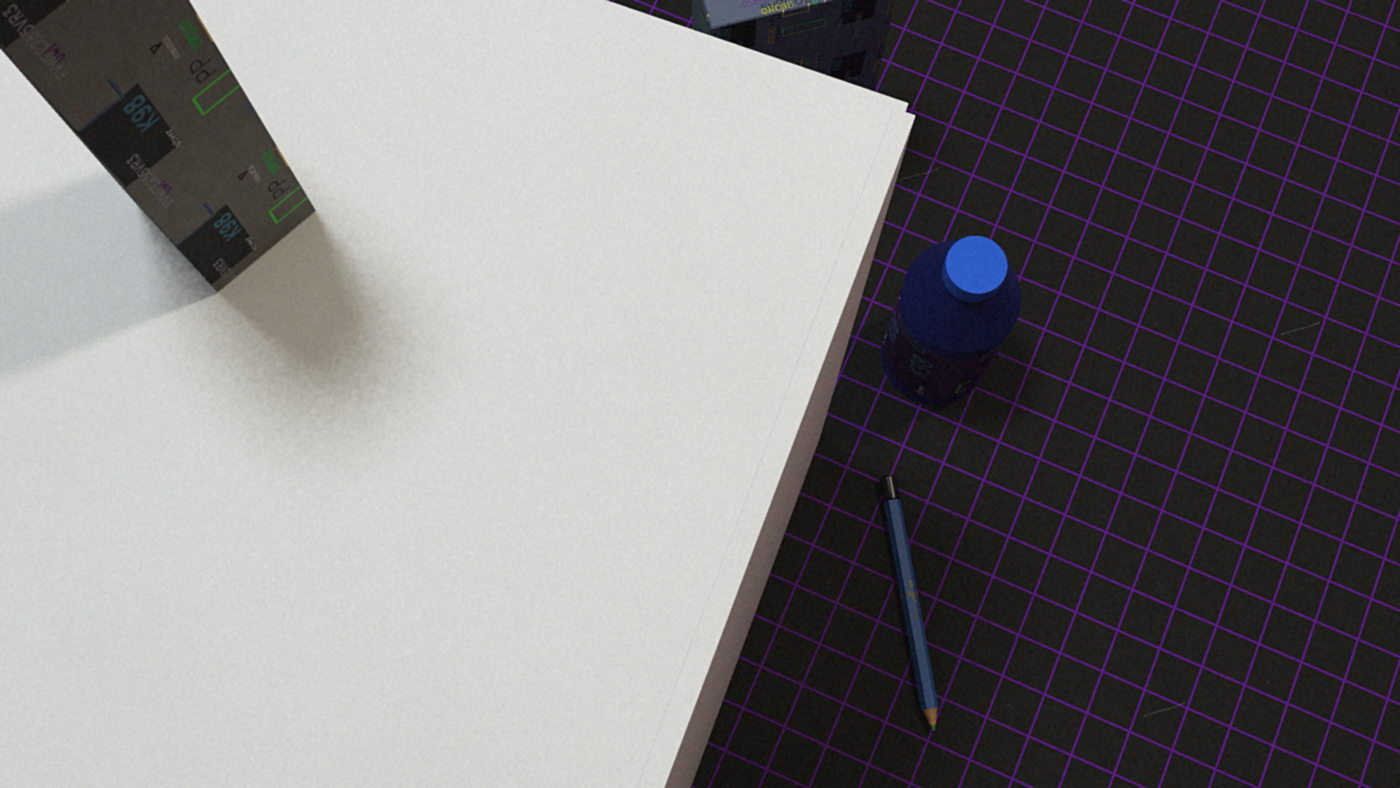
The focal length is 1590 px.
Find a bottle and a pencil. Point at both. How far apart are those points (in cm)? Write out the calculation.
Bottle: at (950, 320), depth ≈ 79.9 cm
Pencil: at (909, 598), depth ≈ 87.0 cm
Gap in the image plane ≈ 14.9 cm
Depth gap = 87.0 - 79.9 = 7.1 cm
Total distance = √(gap in the image plane² + depth gap²) = √(14.9² + 7.1²) = 16.5 cm
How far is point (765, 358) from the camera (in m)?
0.483
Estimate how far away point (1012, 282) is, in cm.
81.0
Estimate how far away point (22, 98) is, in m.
0.507
